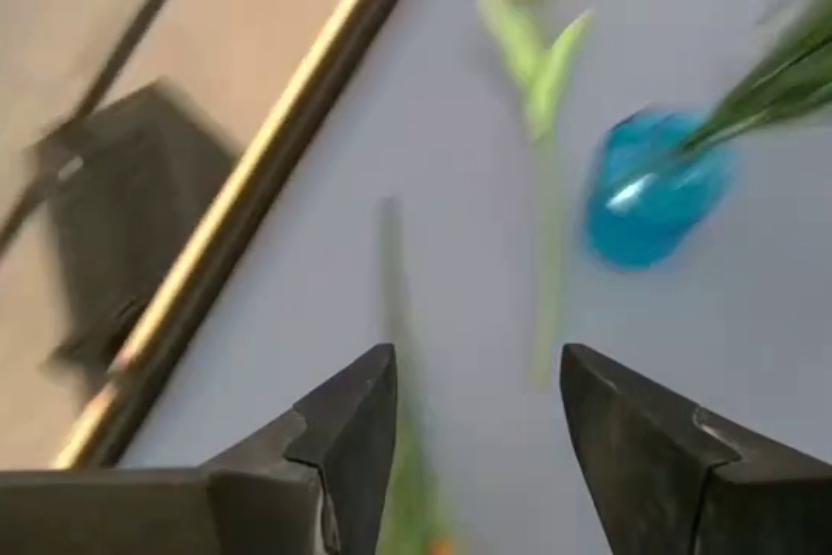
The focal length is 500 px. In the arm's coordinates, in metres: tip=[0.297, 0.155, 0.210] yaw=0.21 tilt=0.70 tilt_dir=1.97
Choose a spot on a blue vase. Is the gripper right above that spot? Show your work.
Blue vase: pixel (657, 184)
Spot straight below the gripper: (506, 426)
Gap right in the image ≈ 0.077 m
Gap up in the image ≈ 0.101 m
Image right, in the arm's axes = (cos(yaw), sin(yaw)) = (cos(0.21), sin(0.21)) = (0.978, 0.208)
Image up, in the arm's axes = (-sin(yaw), cos(yaw)) = (-0.208, 0.978)
Move = gap right × image right + gap up × image up = 0.077 × (0.978, 0.208) + 0.101 × (-0.208, 0.978) = (0.054, 0.115) m
New position = tip + move = (0.297, 0.155) + (0.054, 0.115) = (0.351, 0.270) m
Distance to move = √(0.054² + 0.115²) = 0.127 m
Lined up (within 0.02 m)? 0.127 ≥ 0.02, so no
